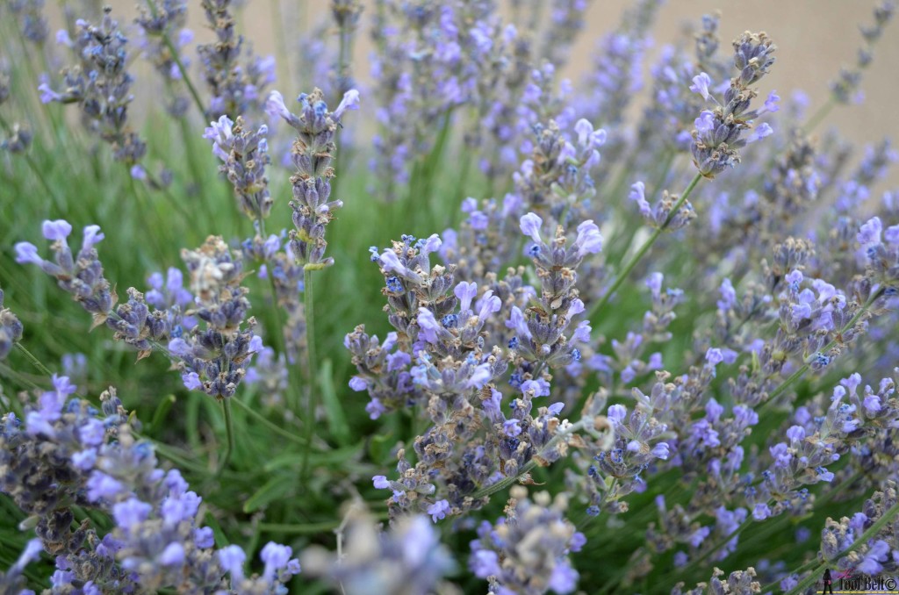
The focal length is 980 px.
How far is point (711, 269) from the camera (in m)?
0.396
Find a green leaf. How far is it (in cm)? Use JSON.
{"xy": [334, 406], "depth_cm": 33.1}
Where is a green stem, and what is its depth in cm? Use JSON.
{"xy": [309, 364], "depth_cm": 27.2}
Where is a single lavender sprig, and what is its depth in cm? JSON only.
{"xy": [312, 172], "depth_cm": 24.4}
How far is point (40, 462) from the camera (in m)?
0.220
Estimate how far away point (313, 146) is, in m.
0.242
